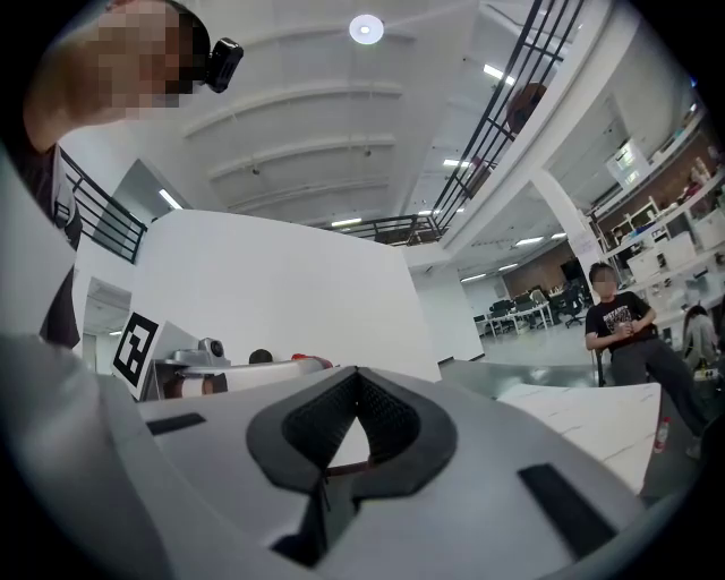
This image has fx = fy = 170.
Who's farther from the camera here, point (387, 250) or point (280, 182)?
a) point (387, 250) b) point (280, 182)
b
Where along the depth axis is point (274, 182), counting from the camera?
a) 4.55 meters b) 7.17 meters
a
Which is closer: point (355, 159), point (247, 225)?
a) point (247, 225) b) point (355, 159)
a
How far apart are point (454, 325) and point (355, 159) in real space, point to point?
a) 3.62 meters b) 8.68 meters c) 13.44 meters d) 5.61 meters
d
